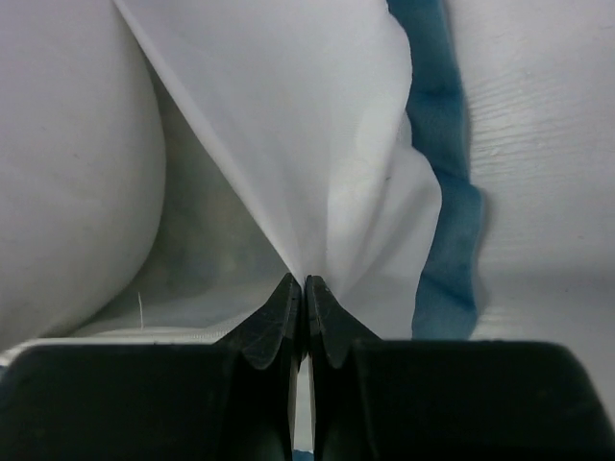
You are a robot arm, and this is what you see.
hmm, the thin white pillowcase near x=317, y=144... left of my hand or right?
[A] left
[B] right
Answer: [B] right
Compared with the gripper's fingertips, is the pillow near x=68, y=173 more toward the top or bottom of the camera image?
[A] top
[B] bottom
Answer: [A] top
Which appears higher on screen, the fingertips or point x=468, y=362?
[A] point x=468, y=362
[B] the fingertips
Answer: [B] the fingertips
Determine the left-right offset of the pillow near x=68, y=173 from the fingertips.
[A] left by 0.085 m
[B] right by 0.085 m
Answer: [A] left by 0.085 m
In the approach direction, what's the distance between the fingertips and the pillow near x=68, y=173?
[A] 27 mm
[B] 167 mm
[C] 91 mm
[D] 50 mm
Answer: [A] 27 mm
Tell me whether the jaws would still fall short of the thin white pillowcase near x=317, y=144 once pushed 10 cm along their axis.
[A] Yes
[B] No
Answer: [B] No
